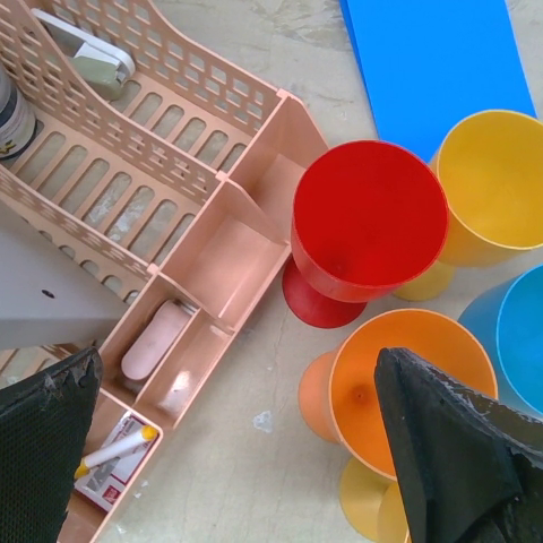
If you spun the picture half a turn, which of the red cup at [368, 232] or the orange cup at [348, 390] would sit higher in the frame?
the orange cup
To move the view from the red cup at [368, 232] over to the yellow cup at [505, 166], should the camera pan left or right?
right
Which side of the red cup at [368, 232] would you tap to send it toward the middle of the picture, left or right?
right
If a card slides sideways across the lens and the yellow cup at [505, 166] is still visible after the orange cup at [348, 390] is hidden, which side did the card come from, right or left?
left
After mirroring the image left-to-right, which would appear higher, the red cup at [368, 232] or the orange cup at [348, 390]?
the red cup
